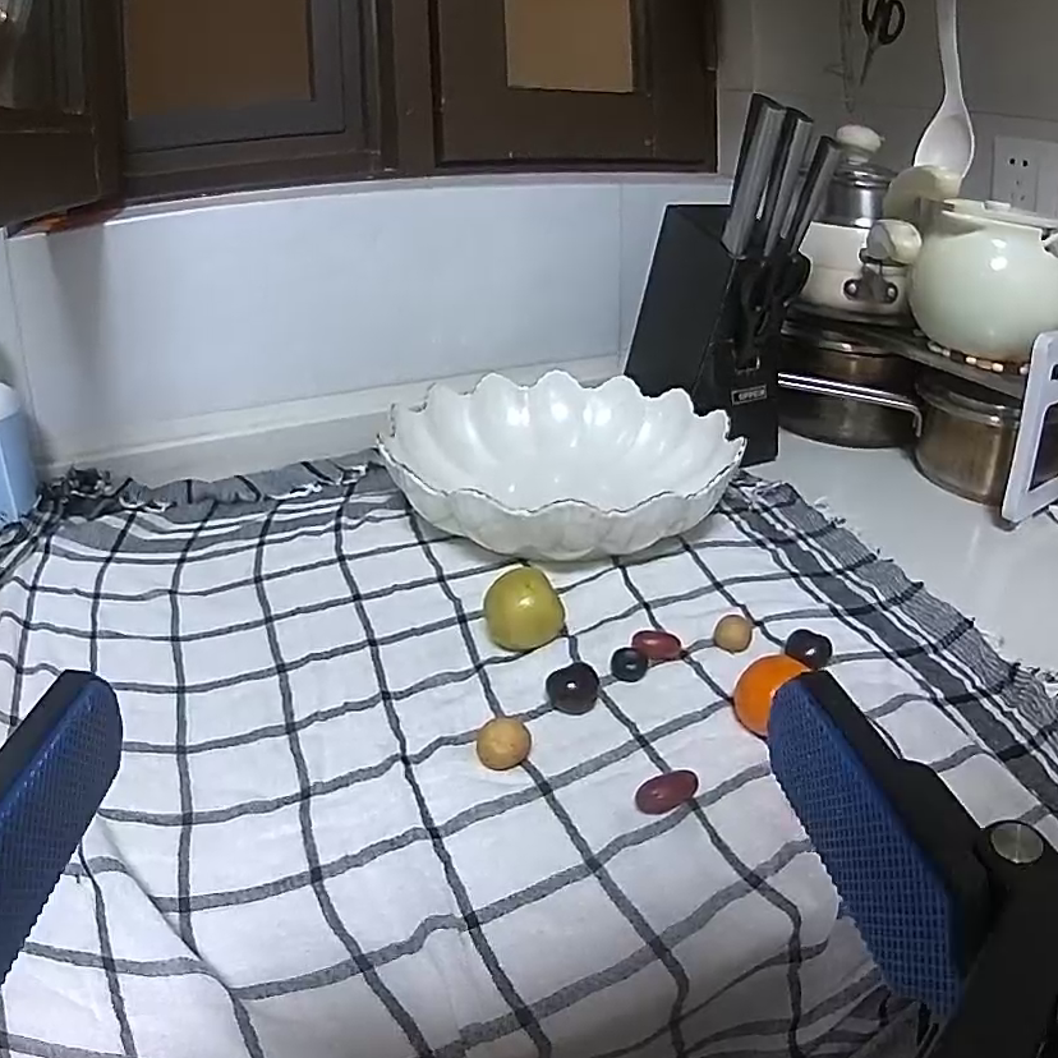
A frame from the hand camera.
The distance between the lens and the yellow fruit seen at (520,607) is 443mm.
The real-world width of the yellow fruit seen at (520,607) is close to 46mm.
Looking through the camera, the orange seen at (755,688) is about 371mm away.
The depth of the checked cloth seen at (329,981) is 254mm.
